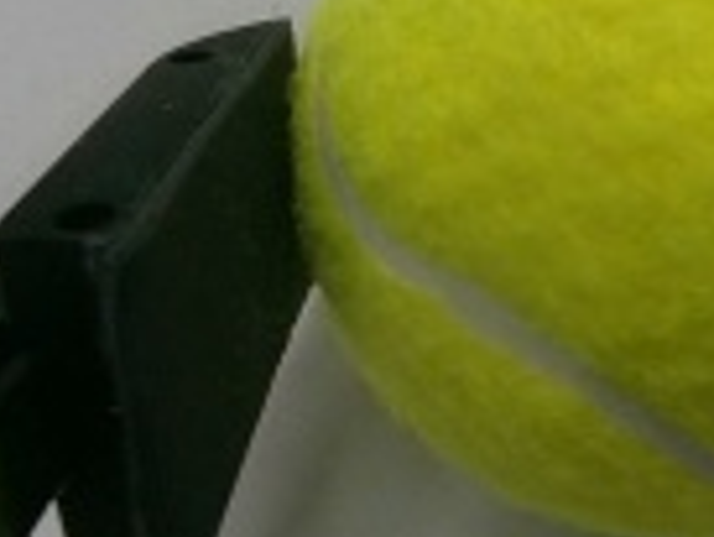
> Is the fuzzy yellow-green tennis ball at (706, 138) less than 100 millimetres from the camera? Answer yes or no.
yes
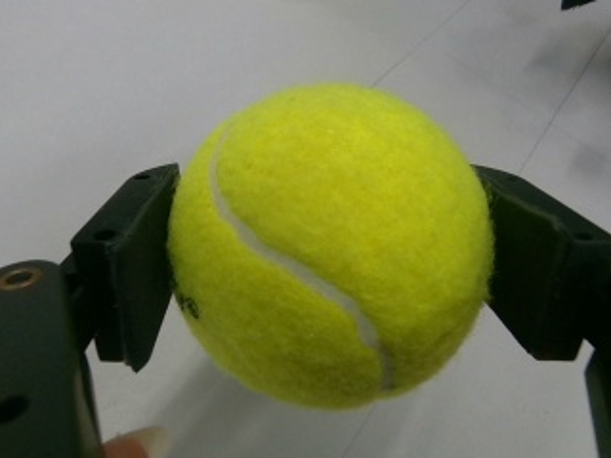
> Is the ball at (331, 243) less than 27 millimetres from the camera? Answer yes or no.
no
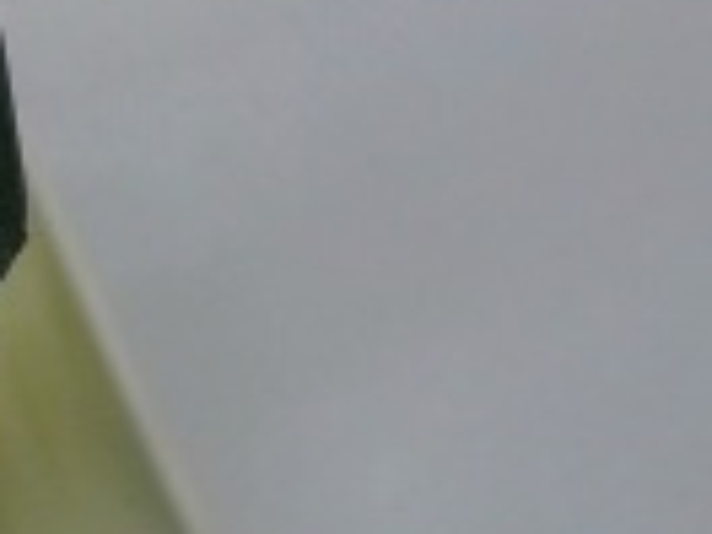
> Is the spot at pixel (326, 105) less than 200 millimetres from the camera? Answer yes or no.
no
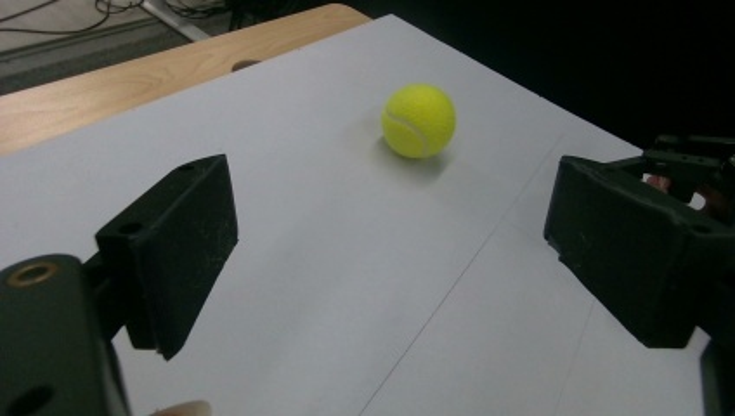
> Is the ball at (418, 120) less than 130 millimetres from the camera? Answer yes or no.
no
